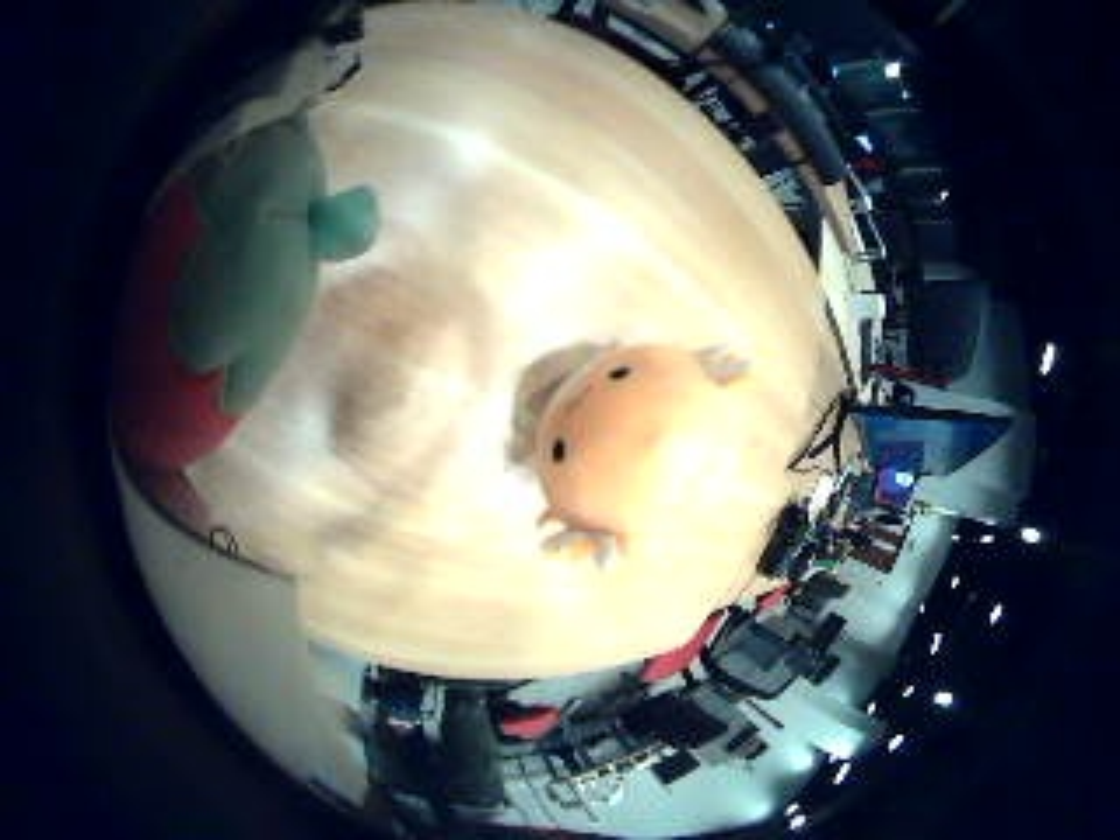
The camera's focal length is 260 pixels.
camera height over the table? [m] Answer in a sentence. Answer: The camera is 0.18 m above the table.
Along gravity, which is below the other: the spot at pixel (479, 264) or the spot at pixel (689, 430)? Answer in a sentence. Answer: The one that's lower is the spot at pixel (479, 264).
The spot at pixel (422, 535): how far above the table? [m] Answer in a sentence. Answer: Measured up from the table, the spot at pixel (422, 535) is at 0.00 m.
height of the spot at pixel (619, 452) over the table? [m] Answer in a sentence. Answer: Measured up from the table, the spot at pixel (619, 452) is at 0.10 m.
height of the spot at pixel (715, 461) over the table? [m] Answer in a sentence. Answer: Measured up from the table, the spot at pixel (715, 461) is at 0.12 m.
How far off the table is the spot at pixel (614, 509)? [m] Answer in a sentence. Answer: Measured up from the table, the spot at pixel (614, 509) is at 0.10 m.
